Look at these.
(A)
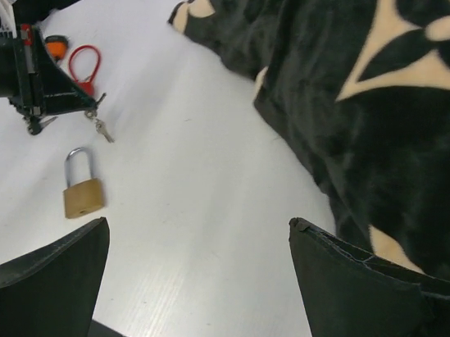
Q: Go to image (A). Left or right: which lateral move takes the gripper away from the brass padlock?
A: right
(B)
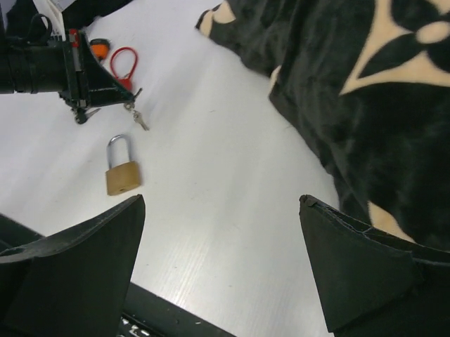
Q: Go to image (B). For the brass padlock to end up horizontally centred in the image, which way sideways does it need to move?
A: right
